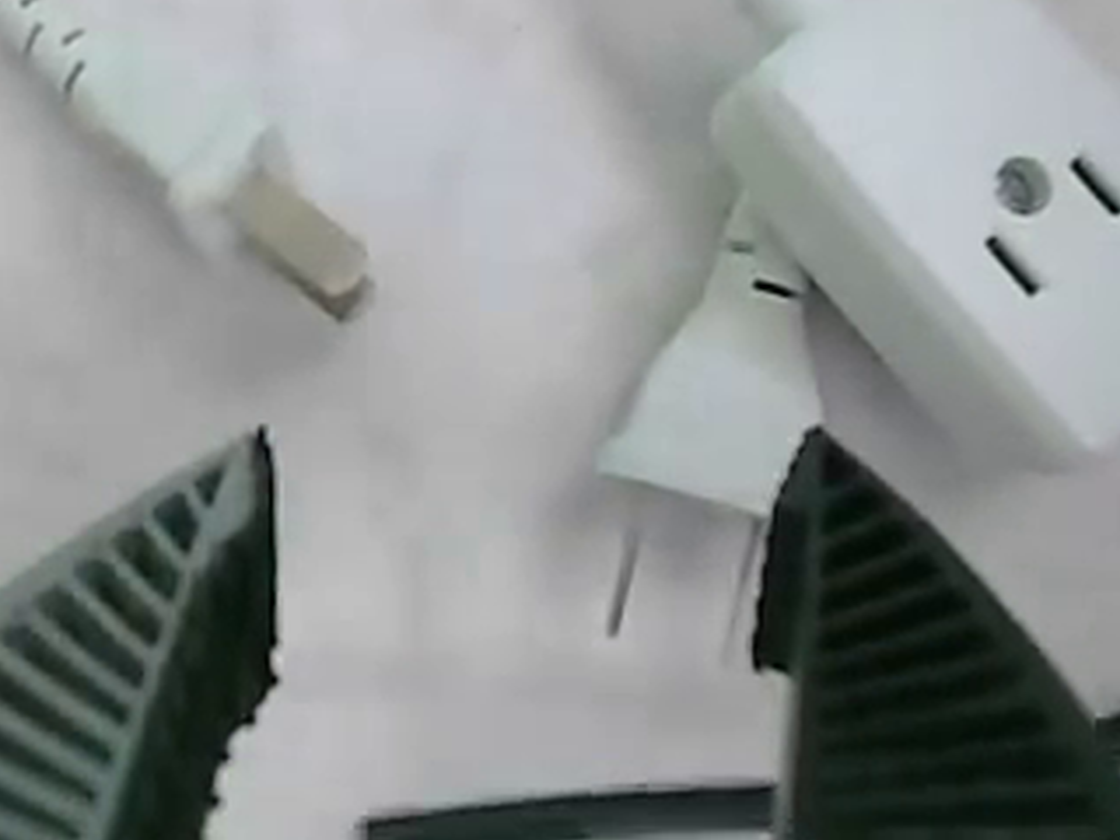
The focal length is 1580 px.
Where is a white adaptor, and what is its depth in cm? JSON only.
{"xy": [985, 208], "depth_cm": 14.8}
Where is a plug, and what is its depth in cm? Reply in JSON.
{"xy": [215, 155], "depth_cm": 16.1}
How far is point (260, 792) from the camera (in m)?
0.17
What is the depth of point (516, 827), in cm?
17.1
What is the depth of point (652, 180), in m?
0.17
